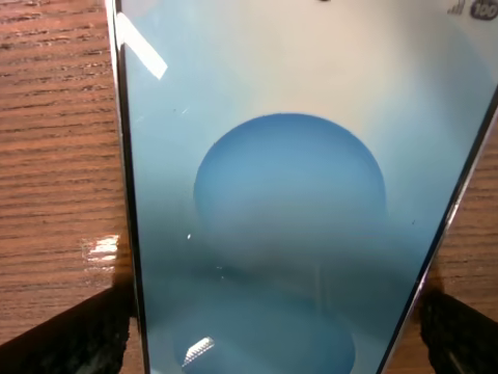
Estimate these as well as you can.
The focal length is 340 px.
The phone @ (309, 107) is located 5.7 centimetres from the end effector's fingertips.
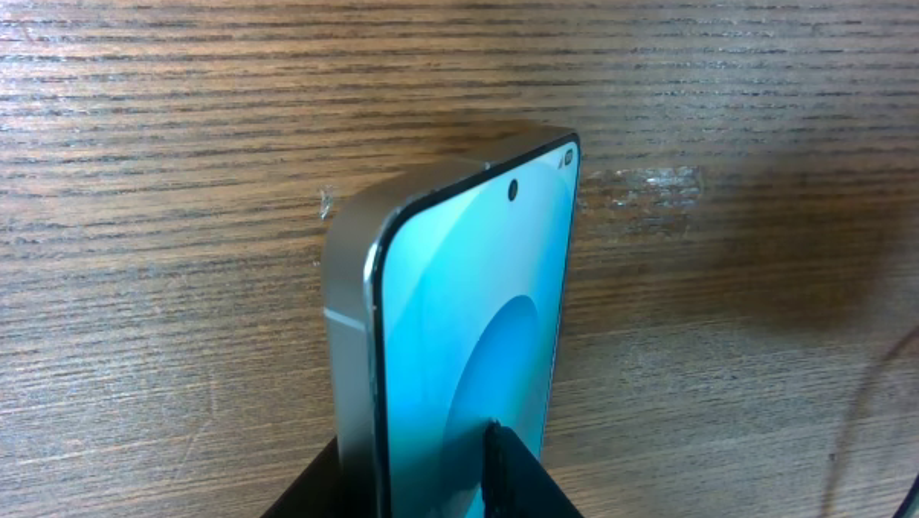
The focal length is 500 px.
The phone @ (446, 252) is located 4.8 centimetres from the end effector's fingertips.
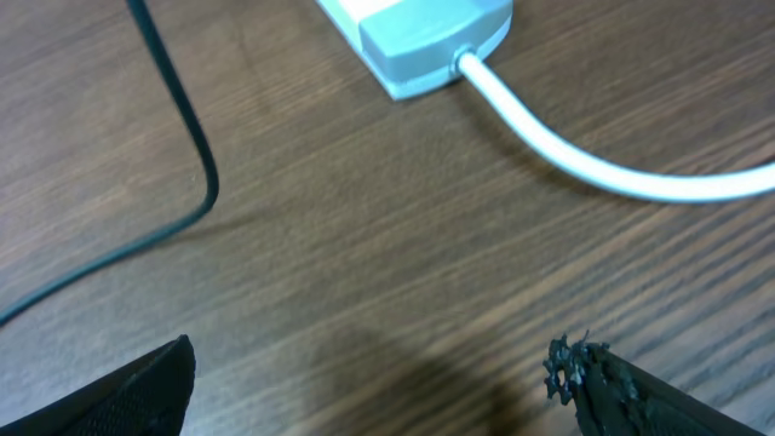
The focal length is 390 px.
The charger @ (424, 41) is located 11.8 centimetres from the end effector's fingertips.
